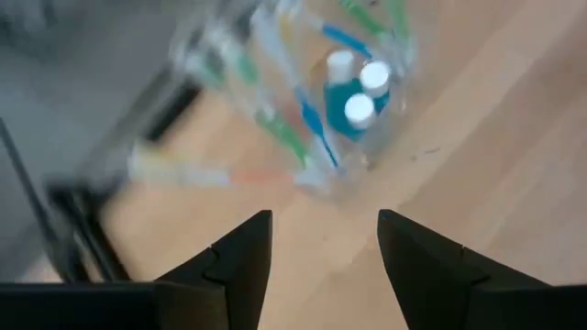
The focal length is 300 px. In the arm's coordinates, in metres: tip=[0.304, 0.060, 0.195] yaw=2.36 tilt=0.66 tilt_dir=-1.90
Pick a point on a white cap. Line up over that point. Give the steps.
White cap: pixel (359, 106)
Spot straight below the gripper: (373, 231)
Gap right in the picture ≈ 0.005 m (measured in the arm's xy plane; from this camera angle, the point appears left of the landing spot)
Gap up in the picture ≈ 0.093 m
Picture right, in the arm's axes = (cos(yaw), sin(yaw)) = (cos(2.36), sin(2.36)) = (-0.710, 0.704)
Picture up, in the arm's axes = (-sin(yaw), cos(yaw)) = (-0.704, -0.710)
Move = gap right · picture right + gap up · picture up = 0.005 · (-0.710, 0.704) + 0.093 · (-0.704, -0.710) = (-0.069, -0.063) m
New position = tip + move = (0.304, 0.060) + (-0.069, -0.063) = (0.235, -0.003) m
Length of the move = √((-0.069)² + (-0.063)²) = 0.093 m
Already lined up (within 0.02 m)? 0.093 ≥ 0.02, so no
